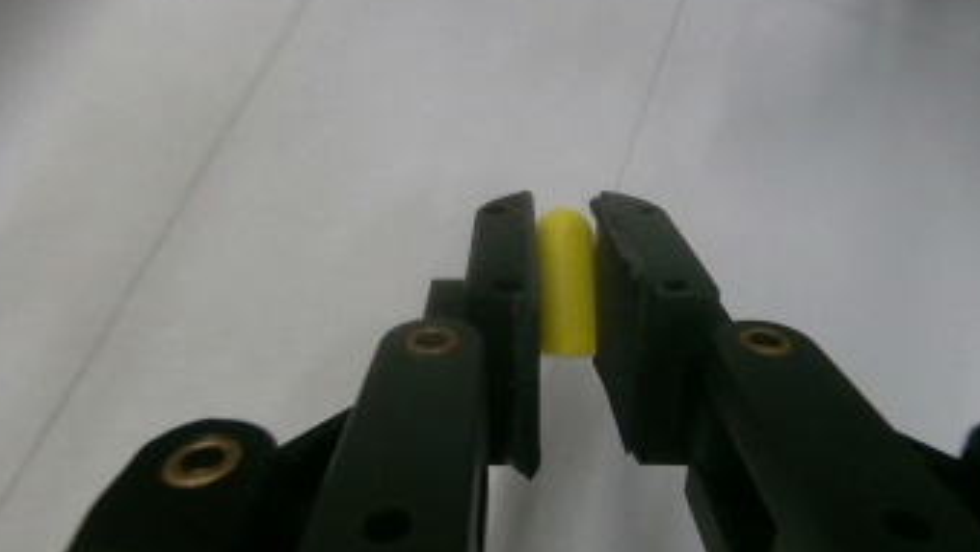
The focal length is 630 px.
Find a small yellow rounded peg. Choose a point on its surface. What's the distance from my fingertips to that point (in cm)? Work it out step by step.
Where the fingertips would meet: pixel (548, 276), depth ≈ 10.8 cm
Small yellow rounded peg: pixel (568, 296), depth ≈ 10.2 cm
Ahead = object depth - fingertip depth = 10.2 - 10.8 = -0.6 cm
Right of the fingertips ≈ 0.3 cm
Down from the fingertips ≈ 0.3 cm
Distance = √(ahead² + right² + down²) = √((-0.6)² + 0.3² + 0.3²) = 0.7 cm
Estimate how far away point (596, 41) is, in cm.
16.6
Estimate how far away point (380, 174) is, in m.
0.149
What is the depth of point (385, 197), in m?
0.148
